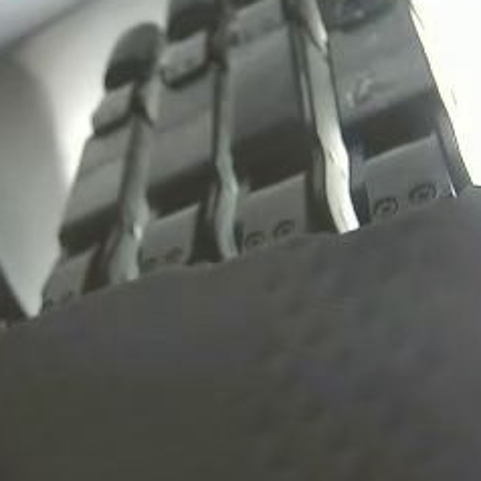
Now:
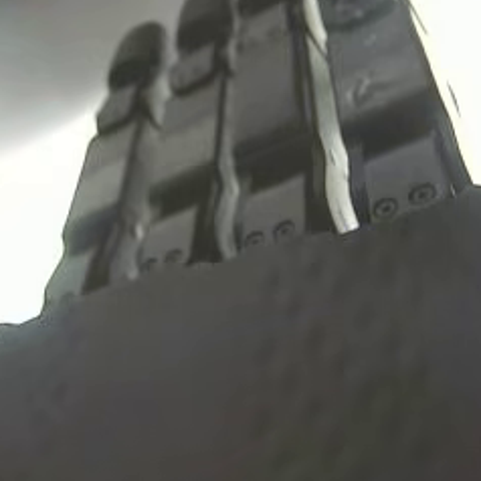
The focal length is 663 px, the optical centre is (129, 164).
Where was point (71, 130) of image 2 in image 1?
hidden
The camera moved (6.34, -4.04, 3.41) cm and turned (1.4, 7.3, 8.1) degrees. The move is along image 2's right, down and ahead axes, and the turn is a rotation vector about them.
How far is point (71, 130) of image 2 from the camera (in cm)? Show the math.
Match in image 1: hidden, so can't triangulate
Estimated depth ≈ 42.4 cm
